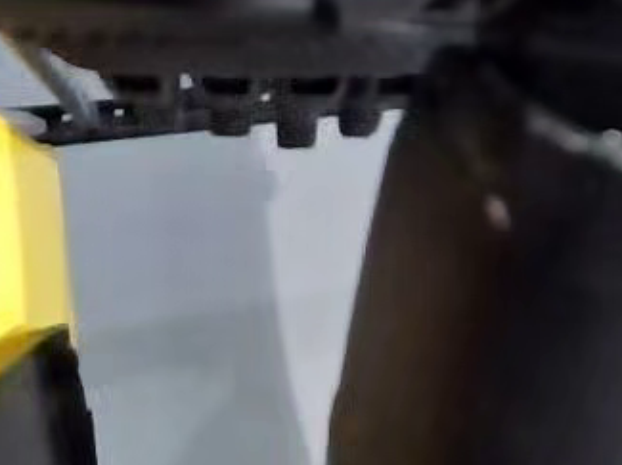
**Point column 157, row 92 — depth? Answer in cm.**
roughly 7 centimeters

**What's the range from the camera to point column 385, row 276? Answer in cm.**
roughly 7 centimeters

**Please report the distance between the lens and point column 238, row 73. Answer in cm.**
roughly 6 centimeters

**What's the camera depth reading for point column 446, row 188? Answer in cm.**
roughly 6 centimeters

